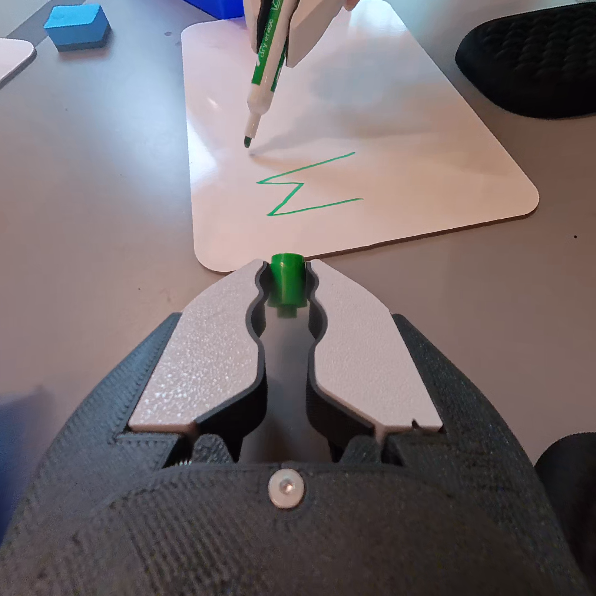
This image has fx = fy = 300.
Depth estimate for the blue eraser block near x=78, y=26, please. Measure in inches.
Looks like 11.0 inches.
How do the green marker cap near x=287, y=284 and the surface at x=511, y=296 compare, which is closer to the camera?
Going with the green marker cap near x=287, y=284.
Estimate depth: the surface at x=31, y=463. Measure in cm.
That's 13.8 centimeters.
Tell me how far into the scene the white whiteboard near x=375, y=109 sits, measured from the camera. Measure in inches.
About 9.6 inches.
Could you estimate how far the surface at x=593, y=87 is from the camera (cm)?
Its depth is about 22.8 centimeters.
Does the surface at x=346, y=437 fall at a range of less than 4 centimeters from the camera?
no
